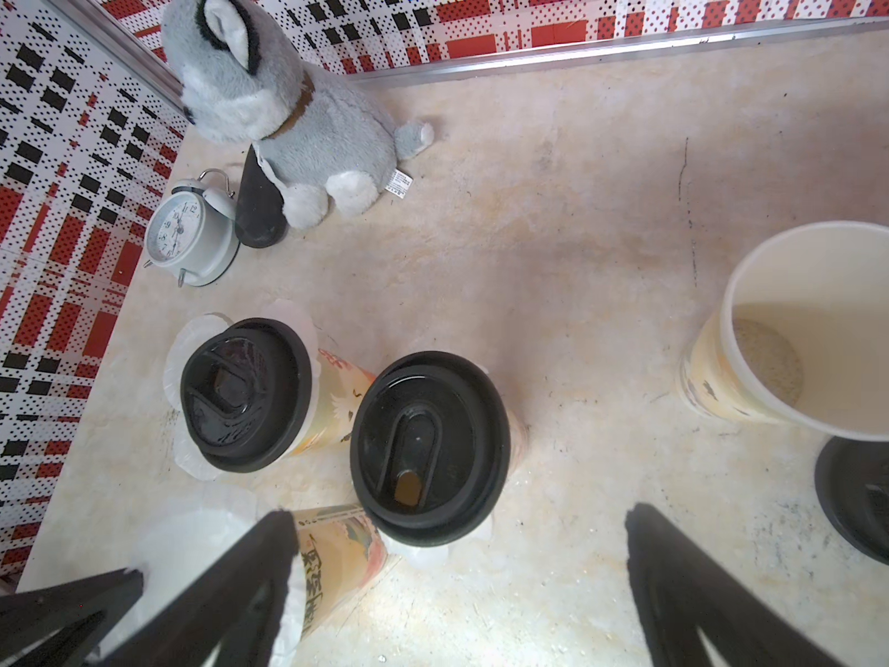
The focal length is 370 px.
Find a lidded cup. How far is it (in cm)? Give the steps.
Pixel: (430, 448)
Endpoints: (358, 496), (504, 401)
Apparent span = √((504 − 358)² + (496 − 401)²) = 174 px
True span ≈ 8.2 cm
Distance = focal length × true span ÷ apparent span = 370 × 8.2 ÷ 174 = 17.4 cm
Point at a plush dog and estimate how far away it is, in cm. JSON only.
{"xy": [276, 98], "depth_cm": 33.9}
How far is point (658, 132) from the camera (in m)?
0.384
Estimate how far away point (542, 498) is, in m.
0.330
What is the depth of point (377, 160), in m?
0.427
